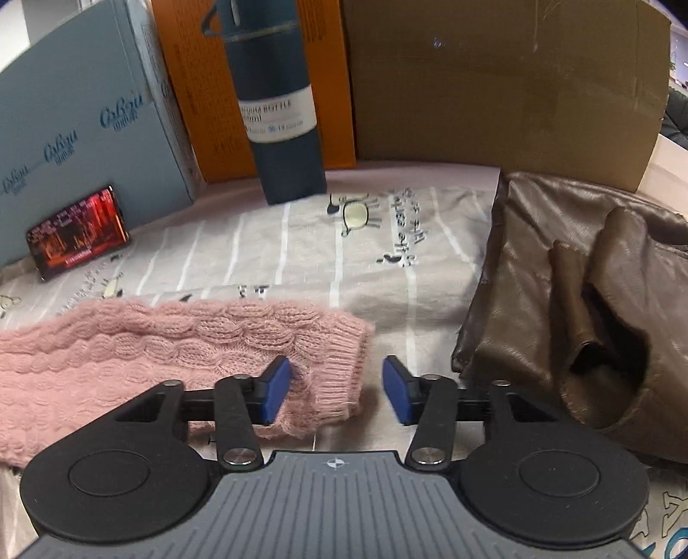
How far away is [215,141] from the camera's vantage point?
336 millimetres

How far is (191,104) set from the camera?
30.0 cm

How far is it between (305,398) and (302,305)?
0.056 metres

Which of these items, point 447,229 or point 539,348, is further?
point 447,229

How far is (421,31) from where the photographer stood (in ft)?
0.773

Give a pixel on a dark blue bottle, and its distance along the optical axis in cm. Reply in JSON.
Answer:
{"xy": [280, 99], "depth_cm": 22.7}

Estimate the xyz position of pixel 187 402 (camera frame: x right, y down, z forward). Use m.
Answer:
(-0.042, 0.034, 0.082)

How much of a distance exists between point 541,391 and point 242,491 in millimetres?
130

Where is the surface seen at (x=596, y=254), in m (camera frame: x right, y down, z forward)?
(0.167, -0.020, 0.152)

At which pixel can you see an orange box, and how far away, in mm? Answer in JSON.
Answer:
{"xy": [202, 93], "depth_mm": 292}

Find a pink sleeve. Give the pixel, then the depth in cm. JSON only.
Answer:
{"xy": [172, 340], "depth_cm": 16.1}

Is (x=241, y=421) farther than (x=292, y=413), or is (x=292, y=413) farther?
(x=292, y=413)

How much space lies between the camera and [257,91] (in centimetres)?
22.0

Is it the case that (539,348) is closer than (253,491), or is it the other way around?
(253,491)

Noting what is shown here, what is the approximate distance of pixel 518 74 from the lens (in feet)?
0.800

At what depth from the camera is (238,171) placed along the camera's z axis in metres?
0.368

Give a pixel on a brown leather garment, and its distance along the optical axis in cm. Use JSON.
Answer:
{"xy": [572, 301], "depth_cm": 13.4}

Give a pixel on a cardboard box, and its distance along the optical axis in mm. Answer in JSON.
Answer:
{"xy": [495, 86], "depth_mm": 263}

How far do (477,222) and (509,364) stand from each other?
0.169 metres

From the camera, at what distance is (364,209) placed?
27.7 centimetres

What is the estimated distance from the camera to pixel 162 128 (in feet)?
0.899

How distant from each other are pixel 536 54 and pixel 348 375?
36.1 cm

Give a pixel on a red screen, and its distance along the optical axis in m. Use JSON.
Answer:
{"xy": [78, 230], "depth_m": 0.292}
